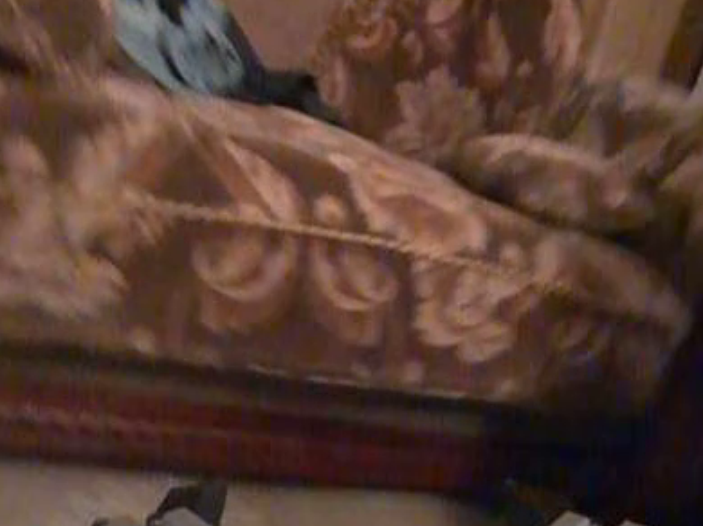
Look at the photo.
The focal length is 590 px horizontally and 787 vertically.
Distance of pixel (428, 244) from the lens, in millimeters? 885 millimeters
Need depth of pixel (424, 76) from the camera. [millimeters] 1455 millimeters
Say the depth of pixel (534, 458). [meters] 1.188 meters
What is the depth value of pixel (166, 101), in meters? 0.922 meters
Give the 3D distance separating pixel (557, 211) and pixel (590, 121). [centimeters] 49.5 centimeters
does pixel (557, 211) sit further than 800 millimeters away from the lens yes
